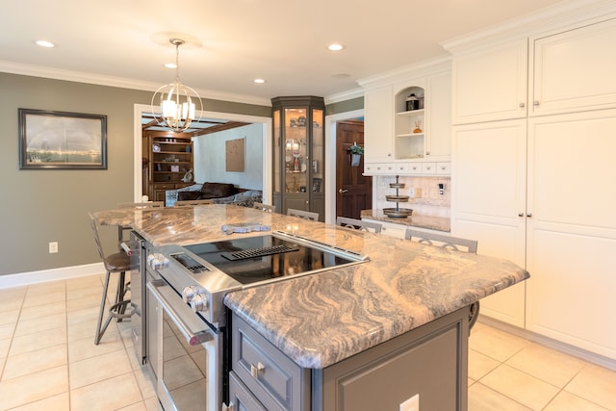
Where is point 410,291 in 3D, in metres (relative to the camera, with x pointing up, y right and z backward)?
(-0.29, 0.34, -1.17)

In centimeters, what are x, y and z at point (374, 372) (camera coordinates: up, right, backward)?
(-47, 19, -99)

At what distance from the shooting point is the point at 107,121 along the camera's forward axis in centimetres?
439

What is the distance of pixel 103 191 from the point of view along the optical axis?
174 inches

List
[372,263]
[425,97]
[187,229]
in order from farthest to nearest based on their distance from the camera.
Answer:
[425,97] > [187,229] > [372,263]

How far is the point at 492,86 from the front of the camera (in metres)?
2.84

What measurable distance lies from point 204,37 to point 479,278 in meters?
2.85

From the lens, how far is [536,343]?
2.70 m

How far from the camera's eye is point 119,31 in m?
2.88

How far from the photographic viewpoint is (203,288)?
116 centimetres

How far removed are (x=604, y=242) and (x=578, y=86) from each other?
3.47 ft

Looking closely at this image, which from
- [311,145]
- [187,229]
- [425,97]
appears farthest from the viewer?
[311,145]

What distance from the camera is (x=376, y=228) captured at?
2365mm

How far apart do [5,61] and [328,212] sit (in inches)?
170

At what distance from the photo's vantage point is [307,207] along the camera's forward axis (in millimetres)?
5527

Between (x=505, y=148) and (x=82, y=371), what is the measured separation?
11.3 feet

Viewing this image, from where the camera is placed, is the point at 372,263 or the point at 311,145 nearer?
the point at 372,263

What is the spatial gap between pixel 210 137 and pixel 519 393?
29.9 feet

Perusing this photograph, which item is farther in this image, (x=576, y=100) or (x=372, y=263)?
(x=576, y=100)

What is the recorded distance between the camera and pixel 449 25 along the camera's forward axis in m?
2.79

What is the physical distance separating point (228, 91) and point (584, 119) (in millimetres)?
4195

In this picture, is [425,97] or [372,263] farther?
[425,97]

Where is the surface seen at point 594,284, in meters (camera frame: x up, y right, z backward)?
(-0.53, 1.93, -2.37)
